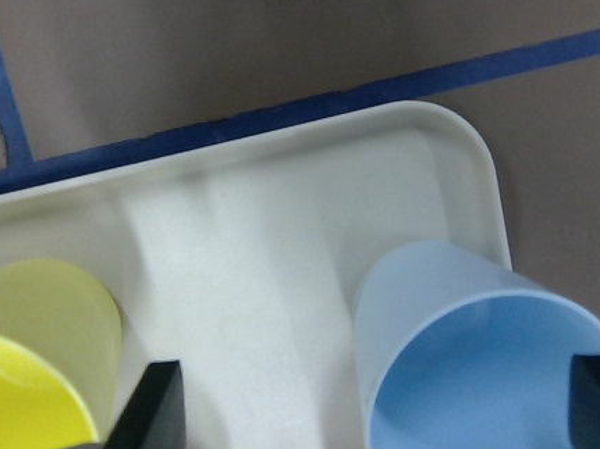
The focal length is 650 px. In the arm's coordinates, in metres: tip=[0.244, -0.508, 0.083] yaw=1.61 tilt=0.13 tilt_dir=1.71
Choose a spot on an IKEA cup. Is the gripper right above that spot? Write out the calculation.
IKEA cup: pixel (465, 346)
Where the gripper would land: (329, 274)
Gap right in the image: about 0.048 m
Gap up in the image: about -0.027 m
Image right, in the arm's axes = (cos(yaw), sin(yaw)) = (cos(1.61), sin(1.61)) = (-0.039, 0.999)
Image up, in the arm's axes = (-sin(yaw), cos(yaw)) = (-0.999, -0.039)
Move = gap right * image right + gap up * image up = 0.048 * (-0.039, 0.999) + (-0.027) * (-0.999, -0.039) = (0.025, 0.049) m
New position = tip + move = (0.244, -0.508) + (0.025, 0.049) = (0.269, -0.459) m
Length of the move = sqrt(0.025^2 + 0.049^2) = 0.055 m
Lined up (within 0.02 m)? 0.055 >= 0.02, so no
